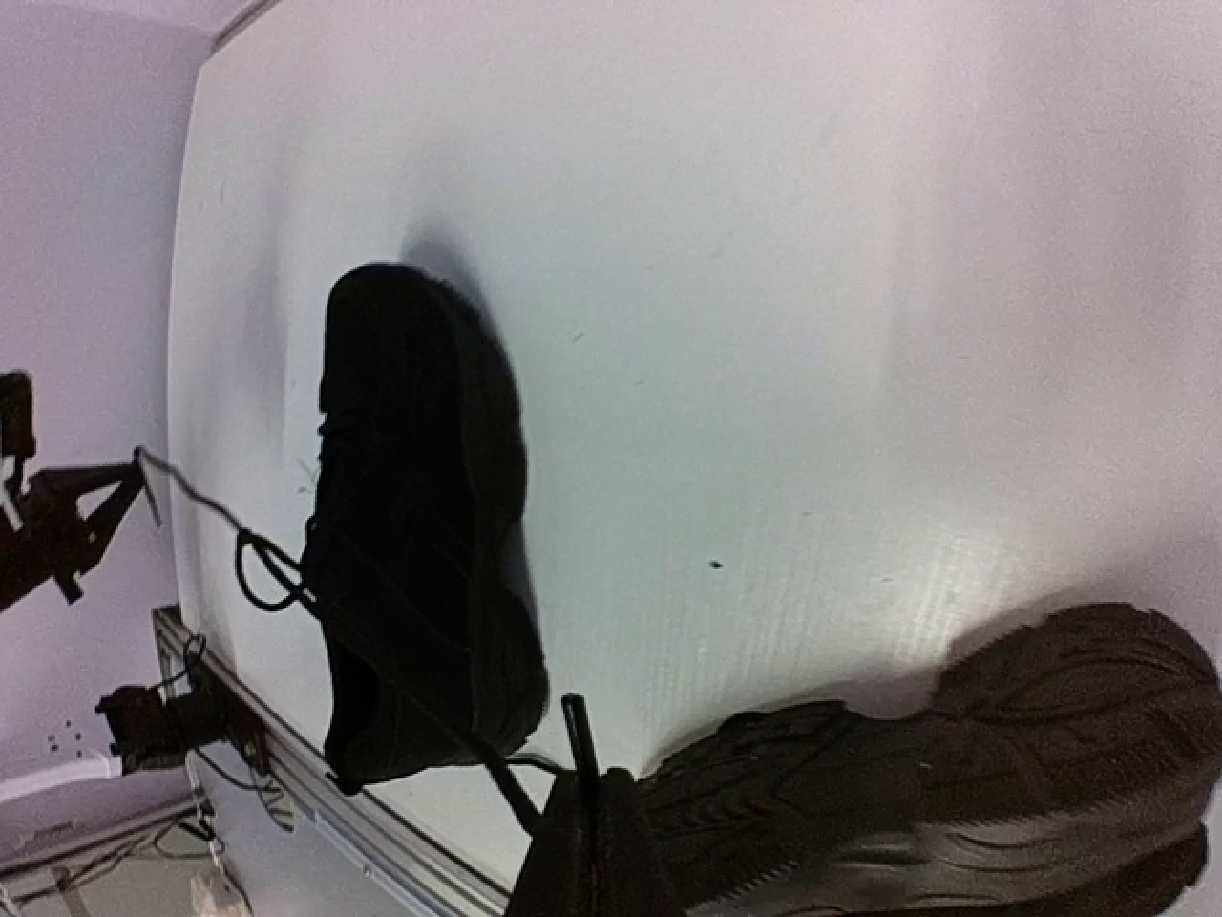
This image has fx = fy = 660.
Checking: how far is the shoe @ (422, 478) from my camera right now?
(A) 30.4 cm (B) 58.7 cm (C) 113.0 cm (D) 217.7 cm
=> A
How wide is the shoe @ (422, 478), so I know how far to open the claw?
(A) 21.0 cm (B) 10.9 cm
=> B
